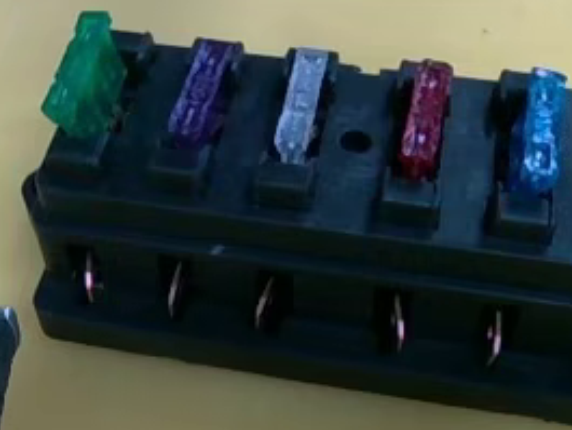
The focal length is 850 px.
Depth-wise, of the surface at (398,14) and the surface at (201,104), the nearer is the surface at (201,104).
The surface at (223,353) appears at a camera distance of 0.127 m.
Going straight from the surface at (398,14) to the surface at (87,383) covers 0.103 m.
The surface at (61,87) and the surface at (385,344) are 0.060 m apart.
A straight line from the surface at (370,409) to the surface at (201,104) would be 0.051 m long.
The surface at (87,383) has a depth from the camera of 0.129 m.
The scene depth at the surface at (385,344) is 0.124 m.
